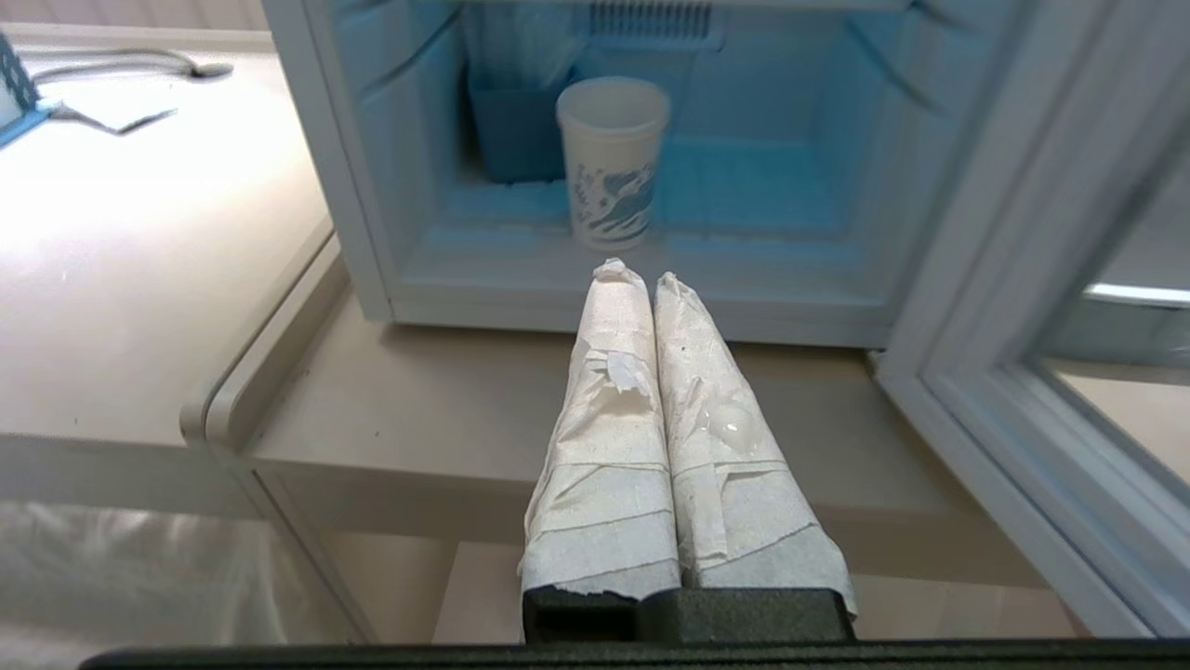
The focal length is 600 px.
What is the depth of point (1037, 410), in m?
0.302
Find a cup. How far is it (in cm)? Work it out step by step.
Position in the image: (614, 108)
Opposite edges: (609, 77), (631, 247)
Apparent span = √((631 - 609)² + (247 - 77)²) = 171 px
True span ≈ 11.3 cm
Depth = focal length · true span / apparent span = 600 · 11.3 / 171 = 39.6 cm
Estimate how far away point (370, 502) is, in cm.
39.3
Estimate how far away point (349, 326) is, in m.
0.453
